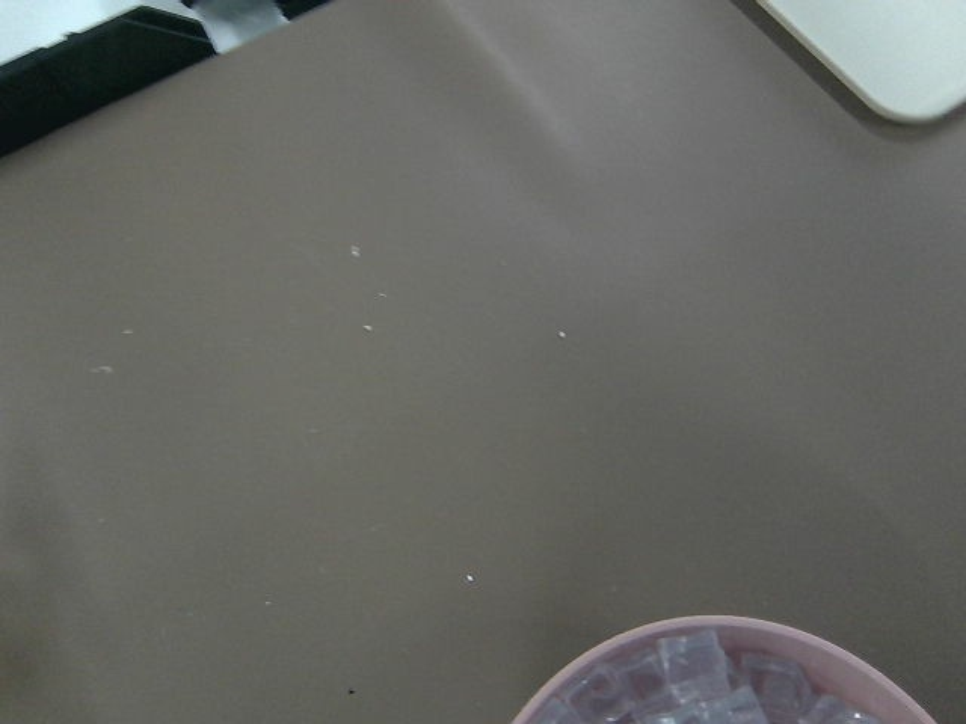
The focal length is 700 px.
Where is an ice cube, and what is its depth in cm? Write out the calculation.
Location: (779, 682)
Edges: (758, 695), (802, 671)
Apparent span = √((802 − 758)² + (695 − 671)²) = 50 px
Physical span ≈ 2.0 cm
Distance = focal length × physical span ÷ apparent span = 700 × 2.0 ÷ 50 = 28.0 cm
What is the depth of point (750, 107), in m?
0.47
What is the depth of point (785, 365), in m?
0.41
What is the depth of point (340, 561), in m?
0.38
